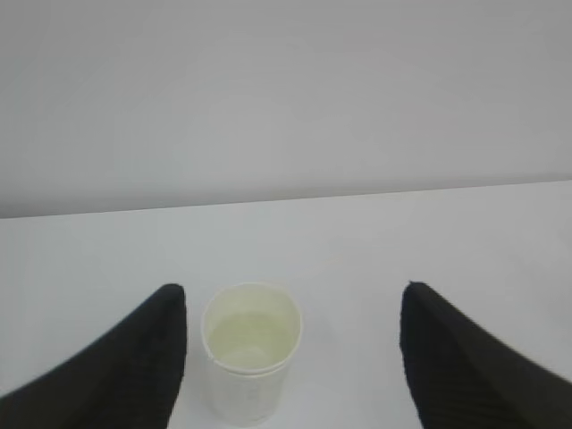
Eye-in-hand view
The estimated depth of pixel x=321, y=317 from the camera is 16.5 inches.
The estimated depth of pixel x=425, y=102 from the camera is 21.1 inches.
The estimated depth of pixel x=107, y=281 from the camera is 17.0 inches.
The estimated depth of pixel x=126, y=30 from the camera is 16.7 inches.
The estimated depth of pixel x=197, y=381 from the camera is 14.0 inches.
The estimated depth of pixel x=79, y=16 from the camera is 16.1 inches.
